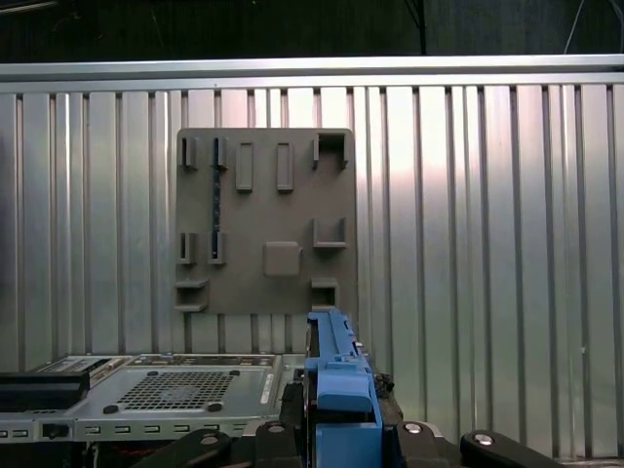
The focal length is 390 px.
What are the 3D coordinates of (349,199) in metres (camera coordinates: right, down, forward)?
(0.044, -0.045, 0.451)

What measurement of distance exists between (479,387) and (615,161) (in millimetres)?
319

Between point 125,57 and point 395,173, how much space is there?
1179 millimetres

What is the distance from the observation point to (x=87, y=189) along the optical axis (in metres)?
0.457

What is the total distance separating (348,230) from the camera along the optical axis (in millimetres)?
451

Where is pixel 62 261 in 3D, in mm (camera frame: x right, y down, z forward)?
(-295, 28, 452)

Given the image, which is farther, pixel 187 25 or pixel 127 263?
pixel 187 25

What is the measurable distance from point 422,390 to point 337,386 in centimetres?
37.9

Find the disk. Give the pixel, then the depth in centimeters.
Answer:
[336, 374], 12.9 centimeters

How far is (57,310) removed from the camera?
1.478 feet

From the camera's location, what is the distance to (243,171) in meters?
0.440

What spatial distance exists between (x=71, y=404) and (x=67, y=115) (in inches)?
13.02

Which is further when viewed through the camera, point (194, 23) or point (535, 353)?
point (194, 23)

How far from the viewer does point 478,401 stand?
1.498 feet

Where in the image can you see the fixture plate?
(264, 219)

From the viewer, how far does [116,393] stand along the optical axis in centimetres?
33.2

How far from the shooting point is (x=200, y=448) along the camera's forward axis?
9.5 centimetres

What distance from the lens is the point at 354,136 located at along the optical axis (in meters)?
0.447

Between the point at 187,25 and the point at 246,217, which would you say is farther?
the point at 187,25
